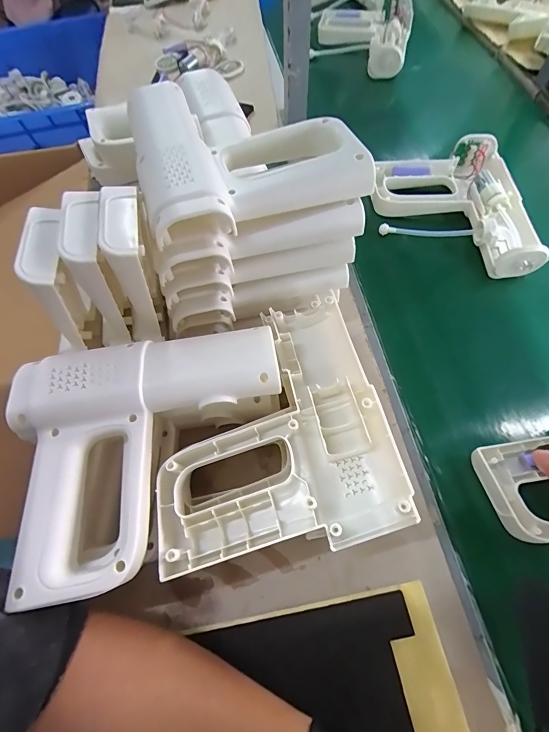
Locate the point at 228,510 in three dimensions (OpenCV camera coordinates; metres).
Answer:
(-0.034, 0.106, 0.262)

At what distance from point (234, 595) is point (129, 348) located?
0.228 metres

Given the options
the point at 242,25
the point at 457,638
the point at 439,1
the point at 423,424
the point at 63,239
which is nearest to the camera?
the point at 63,239

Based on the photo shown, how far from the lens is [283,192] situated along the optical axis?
11.18 inches

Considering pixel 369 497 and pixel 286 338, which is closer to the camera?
pixel 369 497

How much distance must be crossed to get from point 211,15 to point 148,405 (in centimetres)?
96.1

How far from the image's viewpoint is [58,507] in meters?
0.250

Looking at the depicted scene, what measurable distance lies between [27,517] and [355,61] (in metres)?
0.893

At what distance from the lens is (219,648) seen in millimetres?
279

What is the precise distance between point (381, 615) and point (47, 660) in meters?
0.235

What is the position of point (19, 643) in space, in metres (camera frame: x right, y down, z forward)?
(-0.152, 0.166, 0.213)

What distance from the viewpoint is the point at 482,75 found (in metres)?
0.684

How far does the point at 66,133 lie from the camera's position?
811mm

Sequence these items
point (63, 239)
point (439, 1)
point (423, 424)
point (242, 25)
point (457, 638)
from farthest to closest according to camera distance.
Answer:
point (439, 1) → point (242, 25) → point (423, 424) → point (457, 638) → point (63, 239)

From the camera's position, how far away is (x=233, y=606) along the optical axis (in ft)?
0.998

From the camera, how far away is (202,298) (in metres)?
0.337

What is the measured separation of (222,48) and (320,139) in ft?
2.021

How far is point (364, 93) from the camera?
2.292ft

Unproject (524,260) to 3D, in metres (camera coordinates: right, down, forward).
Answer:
(0.291, -0.122, 0.414)

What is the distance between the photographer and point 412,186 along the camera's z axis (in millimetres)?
500

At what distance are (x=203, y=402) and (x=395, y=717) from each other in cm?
26.8

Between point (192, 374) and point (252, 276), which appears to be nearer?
point (192, 374)
